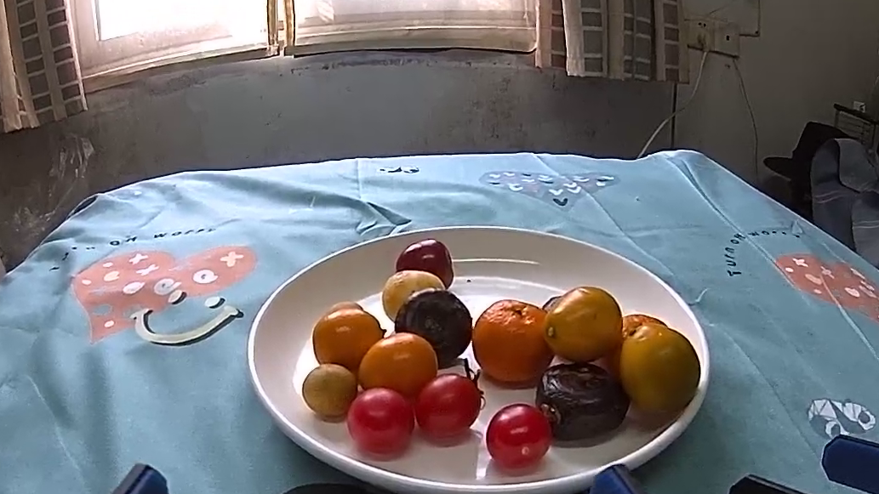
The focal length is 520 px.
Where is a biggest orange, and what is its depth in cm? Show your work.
Location: (511, 352)
Edges: (513, 300), (513, 384)
Size in pixels = 384 - 300 = 84 px
True size ≈ 4.4 cm
Distance from the camera = focal length · true size / size in pixels = 520 · 4.4 / 84 = 27.2 cm
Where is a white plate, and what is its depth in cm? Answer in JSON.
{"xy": [497, 264], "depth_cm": 37.3}
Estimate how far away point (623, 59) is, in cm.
84.1
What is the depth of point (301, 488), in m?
0.23
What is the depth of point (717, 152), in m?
1.07
